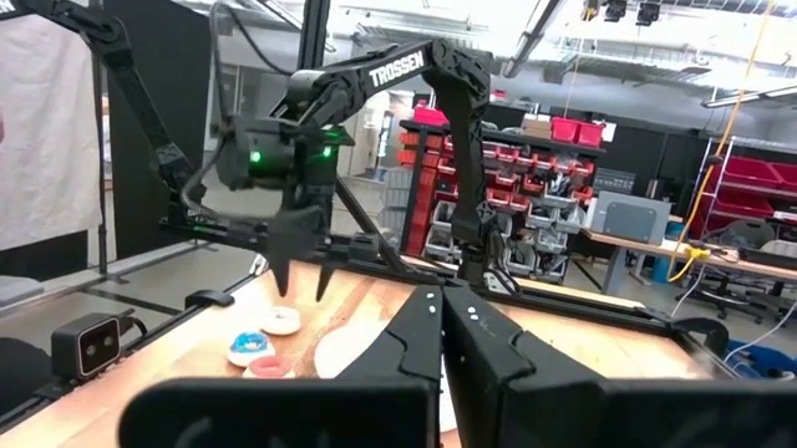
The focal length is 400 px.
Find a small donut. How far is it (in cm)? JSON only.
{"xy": [280, 319], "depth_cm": 51.2}
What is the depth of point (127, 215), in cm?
262.1
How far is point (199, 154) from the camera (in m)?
2.976
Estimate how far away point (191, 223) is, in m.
0.839
